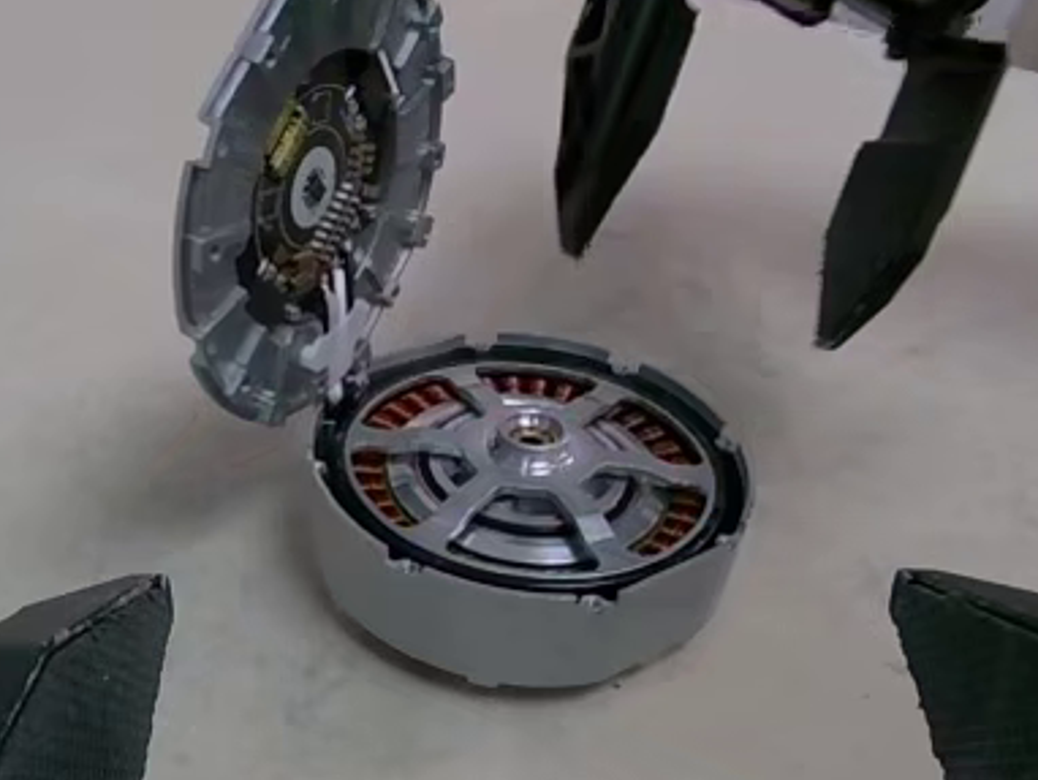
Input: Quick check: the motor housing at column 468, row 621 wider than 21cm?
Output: No
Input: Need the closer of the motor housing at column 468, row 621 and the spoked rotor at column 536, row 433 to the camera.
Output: The motor housing is nearer.
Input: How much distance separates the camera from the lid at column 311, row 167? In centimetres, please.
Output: It's 19.9cm away.
